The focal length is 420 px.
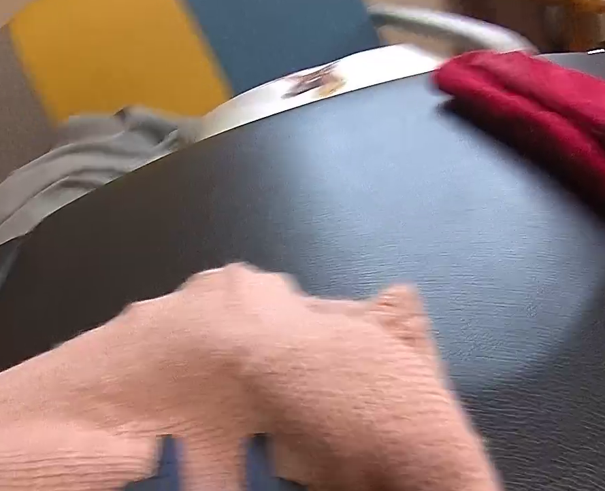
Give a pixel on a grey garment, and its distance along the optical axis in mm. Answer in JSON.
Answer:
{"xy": [47, 179], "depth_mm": 666}

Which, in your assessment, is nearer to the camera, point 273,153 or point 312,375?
point 312,375

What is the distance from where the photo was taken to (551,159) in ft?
0.725

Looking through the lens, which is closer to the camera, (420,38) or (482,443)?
(482,443)

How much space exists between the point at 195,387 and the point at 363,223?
0.448 feet

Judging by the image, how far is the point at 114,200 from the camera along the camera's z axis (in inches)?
14.83

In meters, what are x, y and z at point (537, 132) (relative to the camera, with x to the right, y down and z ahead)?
(0.147, -0.076, 0.225)

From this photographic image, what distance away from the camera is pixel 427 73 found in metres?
0.394

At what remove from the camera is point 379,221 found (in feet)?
0.742

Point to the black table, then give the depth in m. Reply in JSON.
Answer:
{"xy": [482, 267], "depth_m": 0.181}

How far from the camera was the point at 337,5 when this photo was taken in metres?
0.802

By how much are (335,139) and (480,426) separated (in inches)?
9.57

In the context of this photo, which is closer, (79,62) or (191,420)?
(191,420)

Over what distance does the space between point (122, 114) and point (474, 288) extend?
2.533 ft

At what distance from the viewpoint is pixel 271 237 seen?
0.243 metres

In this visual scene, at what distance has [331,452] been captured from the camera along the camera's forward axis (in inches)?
3.71

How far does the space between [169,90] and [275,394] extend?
2.794ft

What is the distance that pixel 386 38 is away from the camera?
0.850 metres

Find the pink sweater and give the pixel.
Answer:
[141, 405]

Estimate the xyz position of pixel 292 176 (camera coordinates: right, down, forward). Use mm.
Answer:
(-5, -48, 294)
